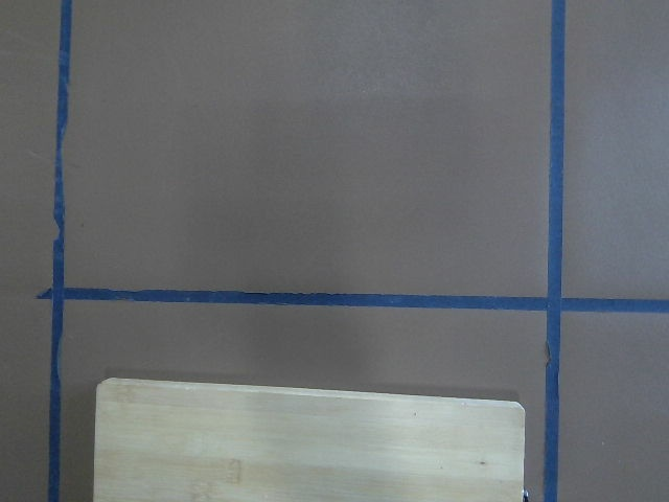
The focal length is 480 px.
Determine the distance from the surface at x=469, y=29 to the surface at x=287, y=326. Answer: ~27.8 centimetres.
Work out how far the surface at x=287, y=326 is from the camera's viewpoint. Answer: ~39.2 centimetres.
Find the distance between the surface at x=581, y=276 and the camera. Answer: ~37.2 centimetres.
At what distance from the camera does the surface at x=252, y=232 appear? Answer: ~39.6 centimetres.
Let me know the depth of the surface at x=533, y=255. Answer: ~37.5 centimetres.
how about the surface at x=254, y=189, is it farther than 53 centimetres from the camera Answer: No.
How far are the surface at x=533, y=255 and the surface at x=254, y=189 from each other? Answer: ~22.8 centimetres.
